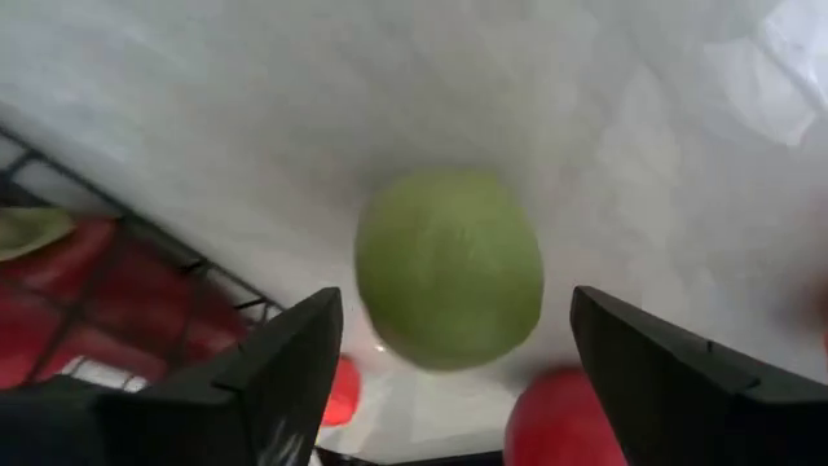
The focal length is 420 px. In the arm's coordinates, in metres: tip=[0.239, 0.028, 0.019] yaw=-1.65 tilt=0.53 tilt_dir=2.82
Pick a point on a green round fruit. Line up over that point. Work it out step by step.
Green round fruit: pixel (449, 269)
Going straight down, the gripper lands at: (465, 241)
Offset right in the picture ≈ -0.003 m
Offset up in the picture ≈ 0.029 m, ignoring height (the point only appears below the landing spot because of the viewpoint)
Picture right, in the arm's axes = (cos(yaw), sin(yaw)) = (cos(-1.65), sin(-1.65)) = (-0.079, -0.997)
Picture up, in the arm's axes = (-sin(yaw), cos(yaw)) = (0.997, -0.079)
Move = offset right * picture right + offset up * picture up = -0.003 * (-0.079, -0.997) + 0.029 * (0.997, -0.079) = (0.029, 0.001) m
Target = tip + move = (0.239, 0.028) + (0.029, 0.001) = (0.268, 0.029) m
Distance to move = sqrt(0.029^2 + 0.001^2) = 0.029 m
Lined up to begin with (within 0.02 m)? 0.029 >= 0.02, so no
